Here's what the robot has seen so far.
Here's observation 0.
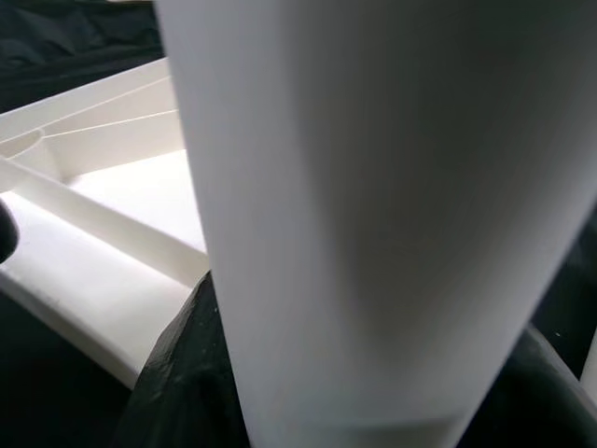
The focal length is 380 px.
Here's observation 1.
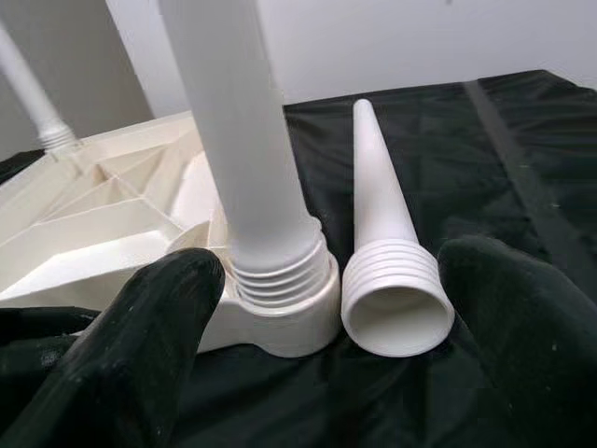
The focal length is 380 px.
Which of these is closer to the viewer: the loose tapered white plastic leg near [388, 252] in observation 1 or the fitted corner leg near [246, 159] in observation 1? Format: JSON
{"estimate": "fitted corner leg"}
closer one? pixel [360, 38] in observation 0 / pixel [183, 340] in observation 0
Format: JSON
{"estimate": "pixel [360, 38] in observation 0"}
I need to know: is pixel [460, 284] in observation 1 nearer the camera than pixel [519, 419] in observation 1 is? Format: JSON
{"estimate": false}
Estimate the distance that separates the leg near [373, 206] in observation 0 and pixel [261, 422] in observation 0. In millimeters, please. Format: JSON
{"estimate_mm": 41}
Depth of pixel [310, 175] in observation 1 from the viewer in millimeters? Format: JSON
{"estimate_mm": 355}
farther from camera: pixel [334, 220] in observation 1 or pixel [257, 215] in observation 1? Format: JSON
{"estimate": "pixel [334, 220] in observation 1"}
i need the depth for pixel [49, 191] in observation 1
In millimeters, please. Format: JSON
{"estimate_mm": 391}
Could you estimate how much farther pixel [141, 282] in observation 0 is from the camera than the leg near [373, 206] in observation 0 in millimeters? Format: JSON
{"estimate_mm": 120}
